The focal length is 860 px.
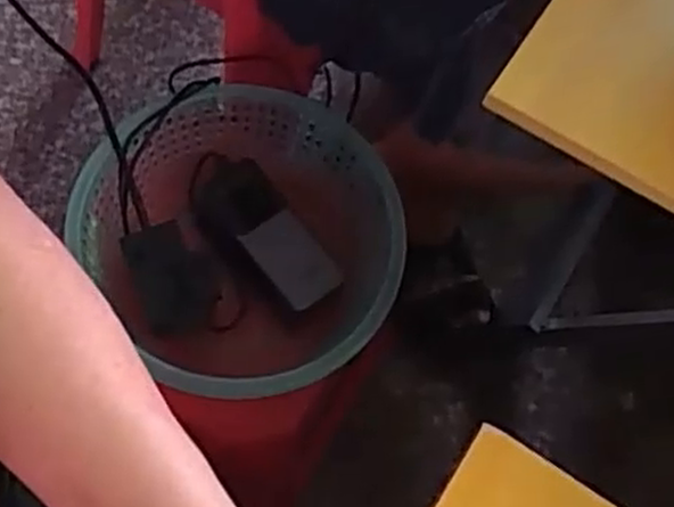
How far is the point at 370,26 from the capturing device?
62.2 cm

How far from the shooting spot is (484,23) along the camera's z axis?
565 millimetres

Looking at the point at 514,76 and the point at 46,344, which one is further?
the point at 514,76

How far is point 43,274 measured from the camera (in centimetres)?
34.2

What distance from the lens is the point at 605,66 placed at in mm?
511

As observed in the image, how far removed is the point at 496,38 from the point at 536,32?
0.252 feet

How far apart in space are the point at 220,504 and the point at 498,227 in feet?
2.60

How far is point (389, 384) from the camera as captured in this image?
3.023ft

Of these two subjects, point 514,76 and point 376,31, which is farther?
point 376,31

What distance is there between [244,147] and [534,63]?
0.950 ft

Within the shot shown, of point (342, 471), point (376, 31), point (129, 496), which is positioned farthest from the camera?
point (342, 471)

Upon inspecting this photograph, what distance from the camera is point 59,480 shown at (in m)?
0.33

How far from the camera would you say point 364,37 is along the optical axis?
0.63 meters

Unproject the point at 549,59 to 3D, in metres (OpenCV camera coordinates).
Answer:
(0.117, -0.108, 0.495)

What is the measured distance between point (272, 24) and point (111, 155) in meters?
0.18

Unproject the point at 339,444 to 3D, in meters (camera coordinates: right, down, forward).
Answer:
(0.001, 0.185, 0.845)

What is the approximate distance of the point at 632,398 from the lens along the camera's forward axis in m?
0.99

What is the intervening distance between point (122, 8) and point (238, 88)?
0.54 metres

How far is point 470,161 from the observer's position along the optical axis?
2.201 ft

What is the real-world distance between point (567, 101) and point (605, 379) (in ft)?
1.89

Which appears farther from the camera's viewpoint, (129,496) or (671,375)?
(671,375)

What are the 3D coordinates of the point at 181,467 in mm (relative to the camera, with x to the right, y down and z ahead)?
(-58, 80, 320)

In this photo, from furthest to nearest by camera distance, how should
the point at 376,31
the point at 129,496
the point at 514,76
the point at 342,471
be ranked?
1. the point at 342,471
2. the point at 376,31
3. the point at 514,76
4. the point at 129,496
